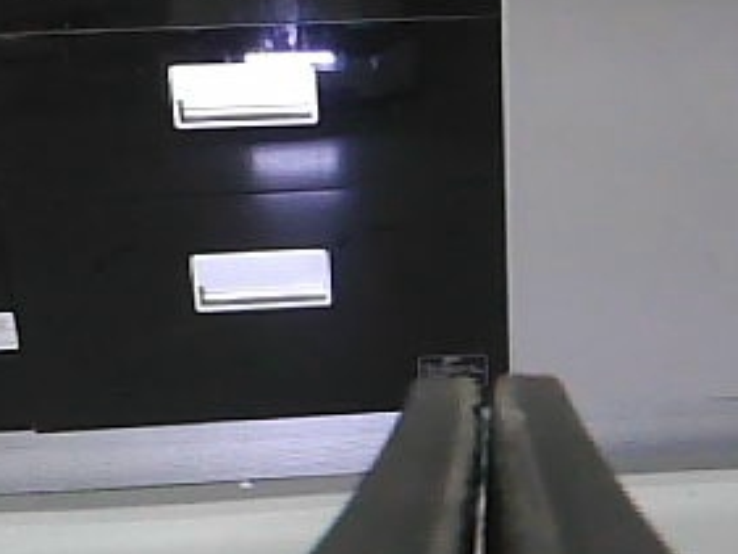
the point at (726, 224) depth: 1.54 metres
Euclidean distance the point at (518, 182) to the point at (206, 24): 0.40 metres
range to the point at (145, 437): 1.71 metres
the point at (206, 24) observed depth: 1.45 metres
